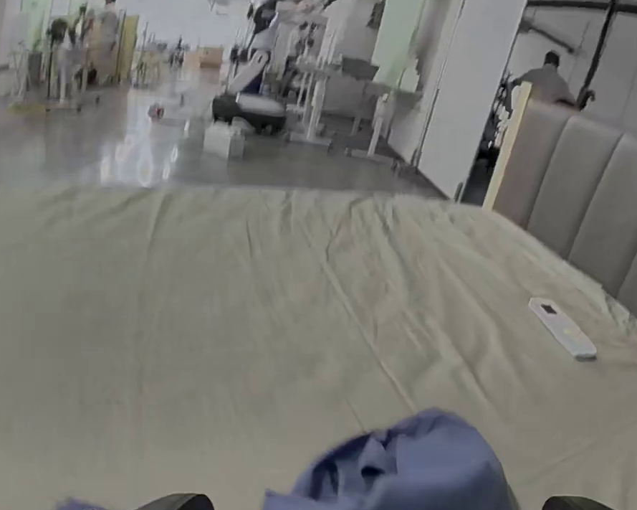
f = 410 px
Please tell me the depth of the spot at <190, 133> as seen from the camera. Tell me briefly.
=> 12.0 feet.
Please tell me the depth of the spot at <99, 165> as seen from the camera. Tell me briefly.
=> 8.7 feet.
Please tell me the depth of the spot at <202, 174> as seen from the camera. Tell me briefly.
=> 8.7 feet.
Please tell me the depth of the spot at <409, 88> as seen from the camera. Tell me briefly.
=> 11.7 feet.
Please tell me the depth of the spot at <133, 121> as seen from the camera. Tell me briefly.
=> 12.8 feet.
